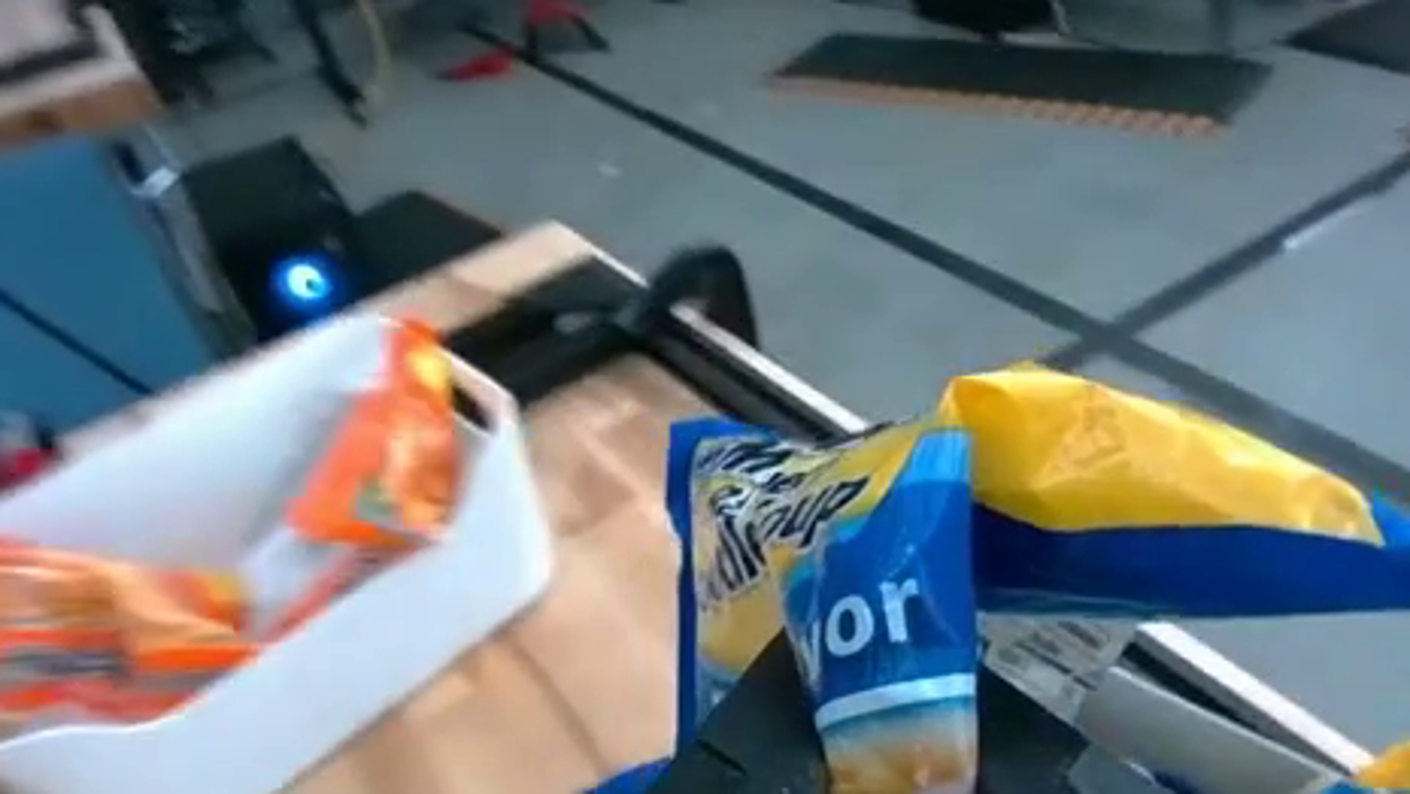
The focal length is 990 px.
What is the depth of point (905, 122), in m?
2.931
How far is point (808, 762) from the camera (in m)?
0.072
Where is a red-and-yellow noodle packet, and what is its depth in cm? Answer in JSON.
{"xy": [19, 628], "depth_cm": 29.1}
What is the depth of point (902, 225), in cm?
244.7
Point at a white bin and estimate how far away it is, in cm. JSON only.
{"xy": [168, 498], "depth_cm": 37.7}
